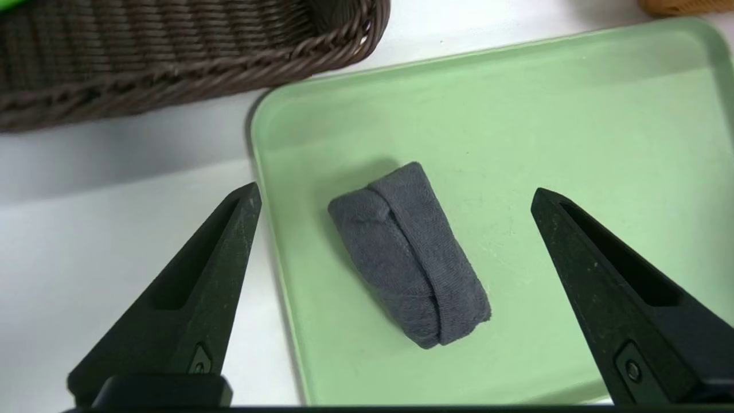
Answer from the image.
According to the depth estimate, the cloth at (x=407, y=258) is 8.8in from the camera.
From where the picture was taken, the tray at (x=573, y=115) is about 11.5in away.
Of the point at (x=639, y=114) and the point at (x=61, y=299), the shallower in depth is the point at (x=61, y=299).
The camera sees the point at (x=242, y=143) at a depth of 10.6in.
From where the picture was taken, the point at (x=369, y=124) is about 10.9in away.
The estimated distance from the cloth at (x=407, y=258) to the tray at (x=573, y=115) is 7.4in.
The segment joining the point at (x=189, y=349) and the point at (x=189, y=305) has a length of 0.3in.
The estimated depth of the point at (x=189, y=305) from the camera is 2.9in.
